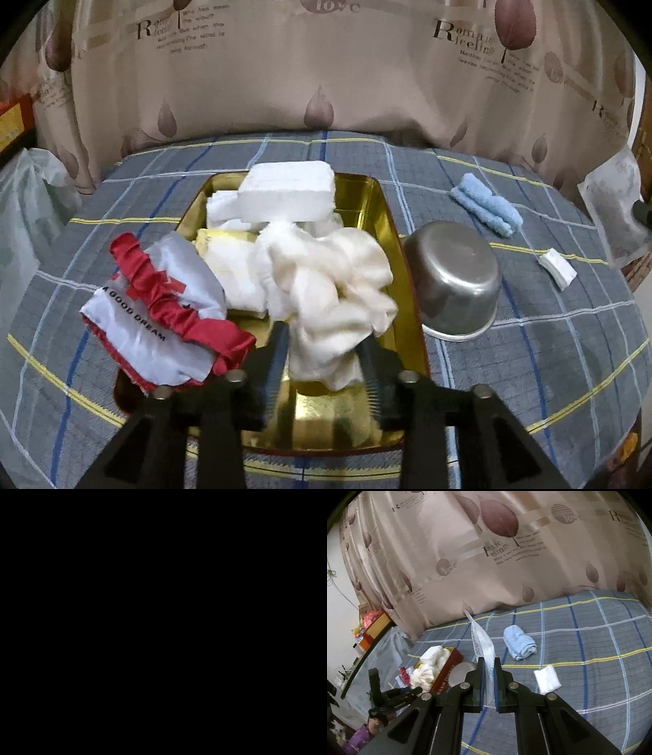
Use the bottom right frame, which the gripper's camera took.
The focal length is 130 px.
What does the rolled blue towel at (519, 642) measure across? Use centimetres. Answer: 6.7 cm.
